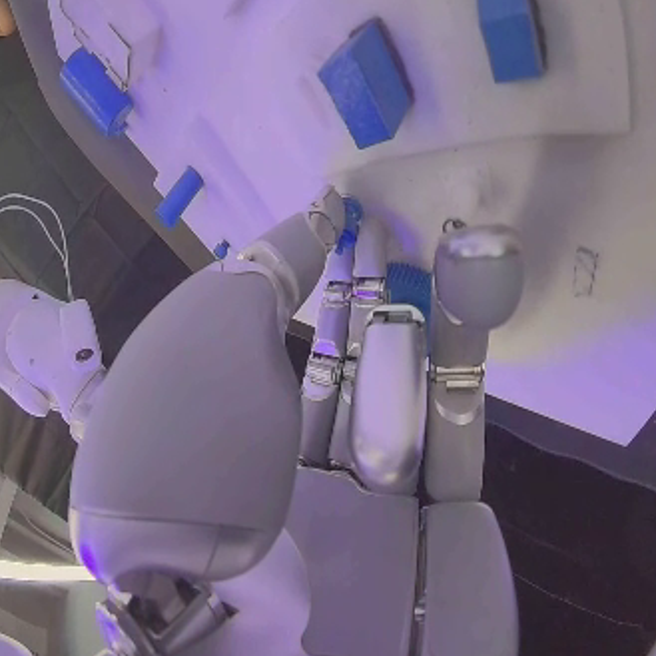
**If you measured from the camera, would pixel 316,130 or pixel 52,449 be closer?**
pixel 316,130

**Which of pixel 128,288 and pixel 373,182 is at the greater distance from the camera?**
pixel 128,288

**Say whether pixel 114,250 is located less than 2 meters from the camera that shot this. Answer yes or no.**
Yes.

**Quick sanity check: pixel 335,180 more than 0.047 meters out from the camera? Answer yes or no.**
Yes.

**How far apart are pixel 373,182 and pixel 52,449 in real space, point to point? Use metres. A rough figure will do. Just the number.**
1.51

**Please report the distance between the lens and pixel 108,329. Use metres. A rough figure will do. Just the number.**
0.96

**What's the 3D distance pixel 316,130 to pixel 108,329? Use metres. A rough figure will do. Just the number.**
1.30

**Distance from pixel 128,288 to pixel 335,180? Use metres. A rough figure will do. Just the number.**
1.27

